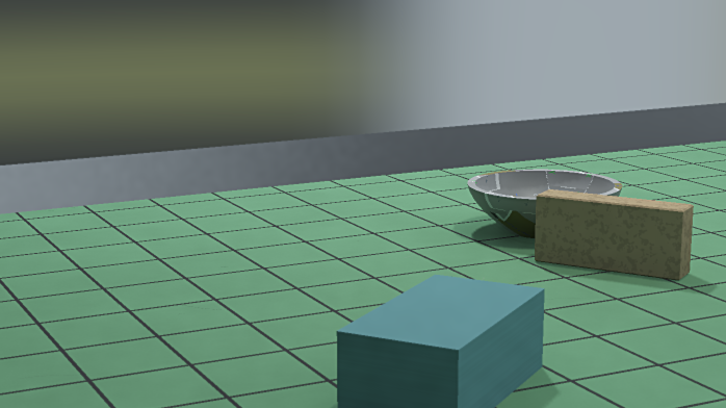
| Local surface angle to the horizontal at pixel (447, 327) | 0° |
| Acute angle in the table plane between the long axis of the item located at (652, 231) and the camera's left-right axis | 30° |
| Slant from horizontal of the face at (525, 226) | 42° |
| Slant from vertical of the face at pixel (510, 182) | 29° |
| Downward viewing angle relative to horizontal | 12° |
